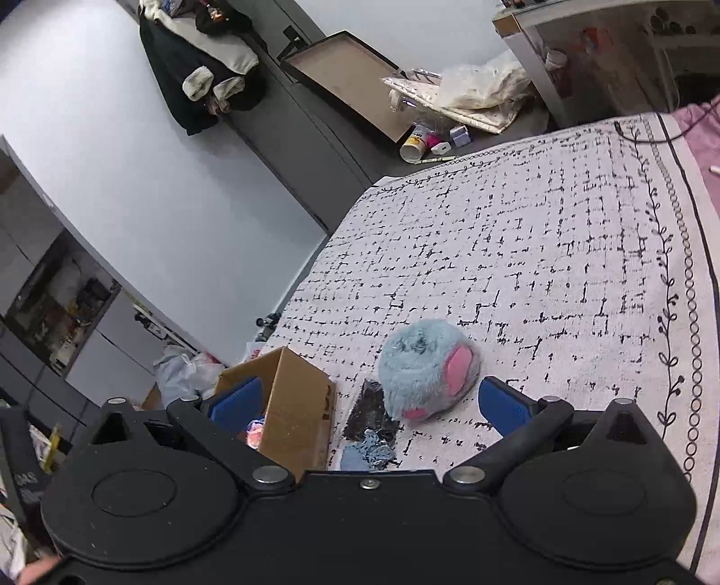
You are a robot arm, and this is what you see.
Question: For this image, is the bed at <563, 234> less than 23 centimetres away from the camera?
Answer: nope

Question: Which lies at a shorter distance from the camera: pixel <603, 373> or pixel <454, 361>?
Answer: pixel <603, 373>

Question: distance pixel <449, 303> and the bed at <563, 234>
Spell it out.
Answer: fifteen centimetres

Question: is pixel <505, 370> more distant from the lens than pixel <449, 303>
Answer: nope

Question: Say the depth of pixel <459, 414>. Spell it out.
Answer: twenty-eight centimetres

Question: Pixel <452, 366> closer than pixel <408, 94>?
Answer: yep

Question: Find the distance between pixel <459, 414> and pixel <505, 370>. Spell it out.
Answer: six centimetres

